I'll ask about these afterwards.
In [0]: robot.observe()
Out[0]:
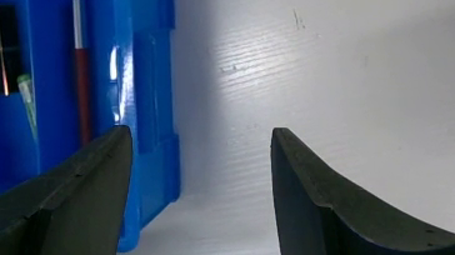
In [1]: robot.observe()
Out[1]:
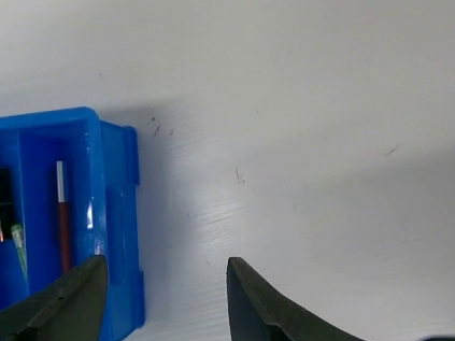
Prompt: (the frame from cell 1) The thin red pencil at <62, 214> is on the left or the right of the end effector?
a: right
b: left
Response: b: left

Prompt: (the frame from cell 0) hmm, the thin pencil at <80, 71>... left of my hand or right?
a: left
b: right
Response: a: left

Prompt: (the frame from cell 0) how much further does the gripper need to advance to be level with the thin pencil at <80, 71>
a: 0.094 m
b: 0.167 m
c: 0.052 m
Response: b: 0.167 m

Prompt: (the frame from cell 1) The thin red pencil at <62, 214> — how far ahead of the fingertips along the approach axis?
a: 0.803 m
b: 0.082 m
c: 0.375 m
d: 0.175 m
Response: d: 0.175 m

